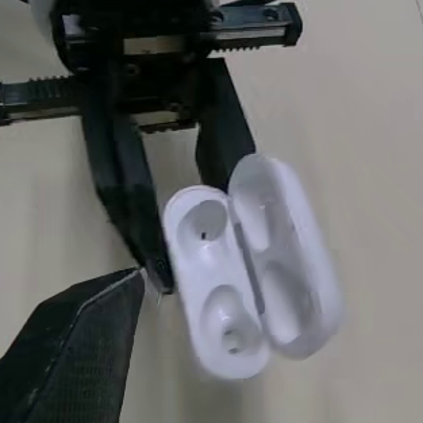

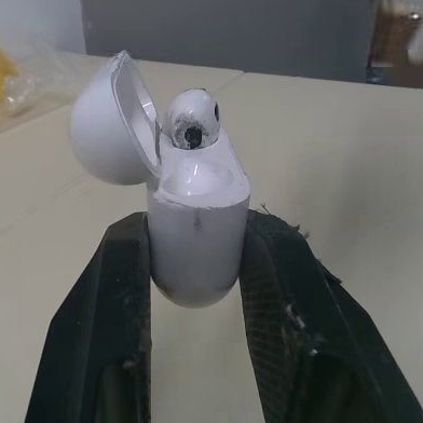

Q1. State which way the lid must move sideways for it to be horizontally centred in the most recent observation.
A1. Right

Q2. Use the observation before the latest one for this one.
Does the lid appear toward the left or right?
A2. Right

